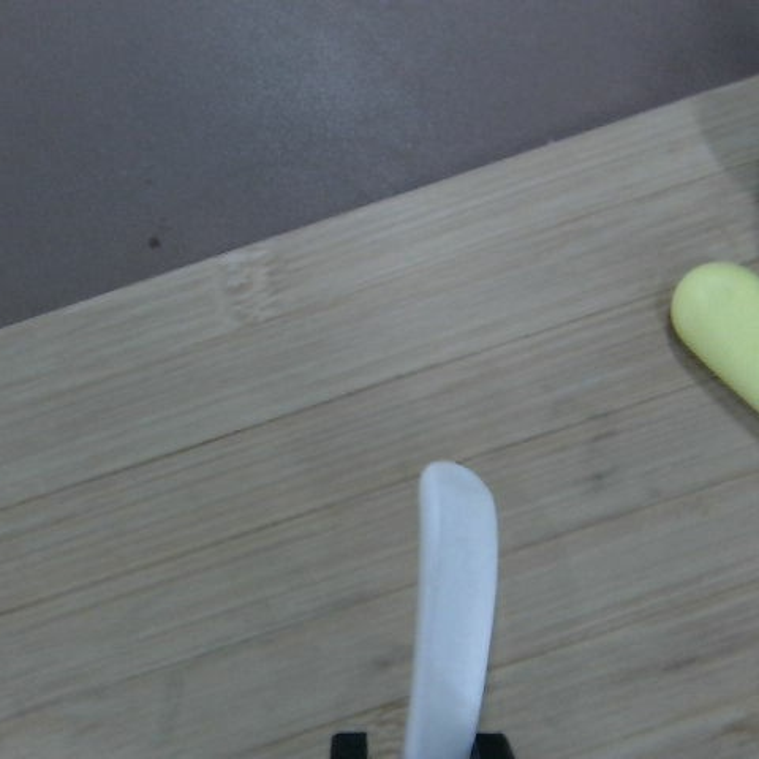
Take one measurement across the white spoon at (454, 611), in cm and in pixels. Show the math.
Physical size ≈ 1.6 cm
Endpoints: (418, 609), (492, 614)
Apparent size = √((492 − 418)² + (614 − 609)²) = 74 px
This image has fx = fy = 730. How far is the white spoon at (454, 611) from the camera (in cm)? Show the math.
Distance from the camera = focal length × physical size ÷ apparent size = 730 × 1.6 ÷ 74 = 15.8 cm
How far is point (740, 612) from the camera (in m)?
0.160
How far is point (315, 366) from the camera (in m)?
0.169
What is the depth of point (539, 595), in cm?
16.2
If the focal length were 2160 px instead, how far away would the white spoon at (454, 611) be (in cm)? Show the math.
Distance from the camera = focal length × physical size ÷ apparent size = 2160 × 1.6 ÷ 74 = 46.7 cm
